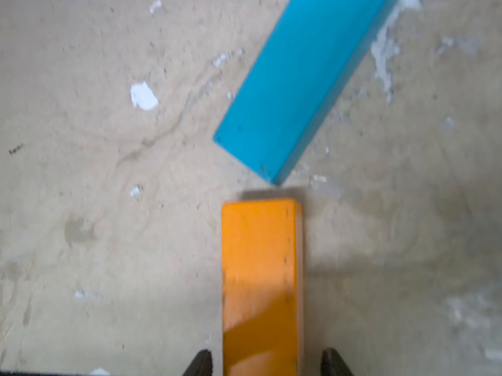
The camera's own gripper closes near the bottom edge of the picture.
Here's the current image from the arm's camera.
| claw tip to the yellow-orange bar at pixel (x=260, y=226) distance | 49mm. |
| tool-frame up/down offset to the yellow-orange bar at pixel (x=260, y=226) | 46mm up. |
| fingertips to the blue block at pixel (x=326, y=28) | 112mm. |
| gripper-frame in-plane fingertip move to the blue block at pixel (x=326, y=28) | 20mm right, then 103mm up. |
